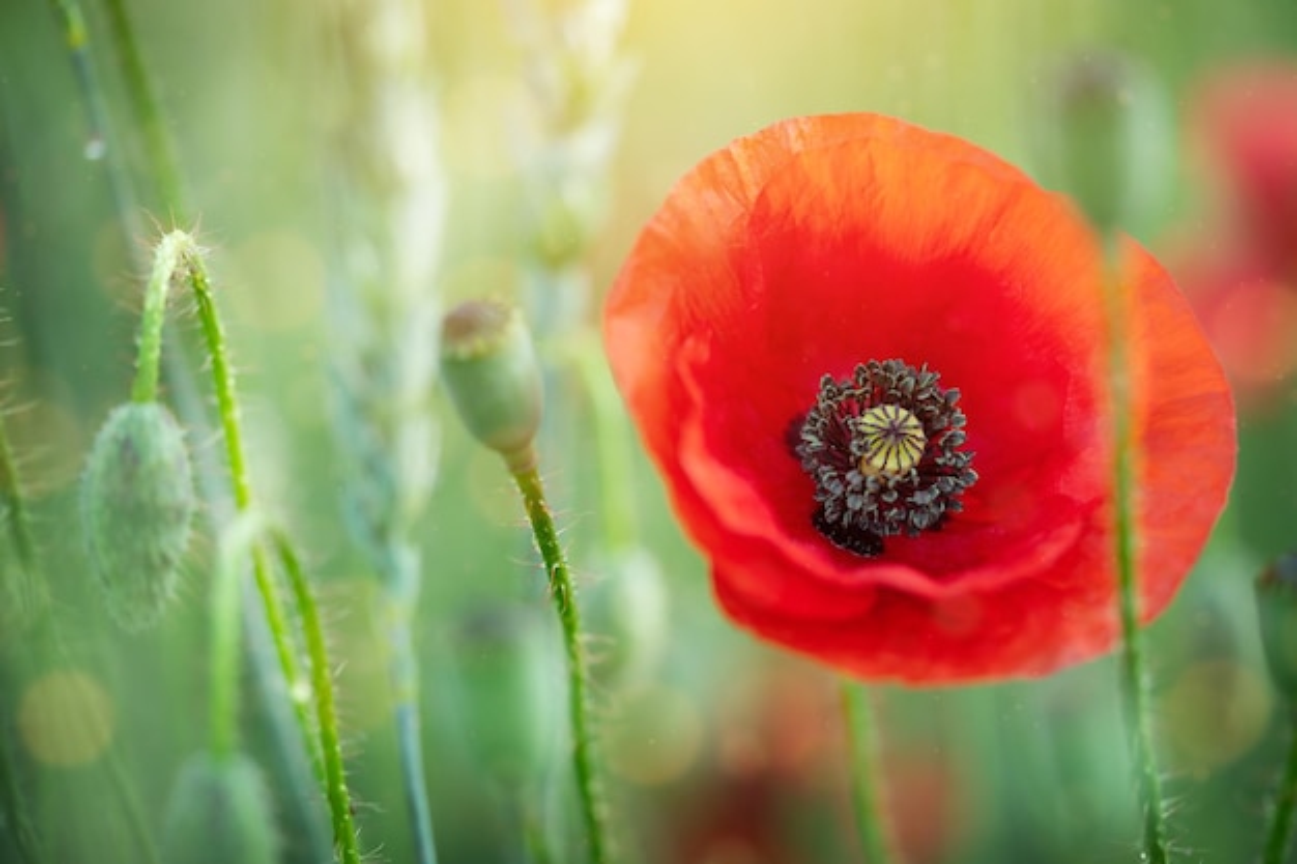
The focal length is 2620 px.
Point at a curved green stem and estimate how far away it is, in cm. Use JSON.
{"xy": [243, 481], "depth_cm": 23.3}
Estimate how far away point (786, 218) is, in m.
0.262
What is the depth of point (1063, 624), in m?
0.235
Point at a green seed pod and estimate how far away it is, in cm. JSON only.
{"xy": [137, 510], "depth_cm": 24.0}
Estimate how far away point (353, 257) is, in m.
0.265
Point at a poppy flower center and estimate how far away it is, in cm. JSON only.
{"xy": [883, 454], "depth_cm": 28.9}
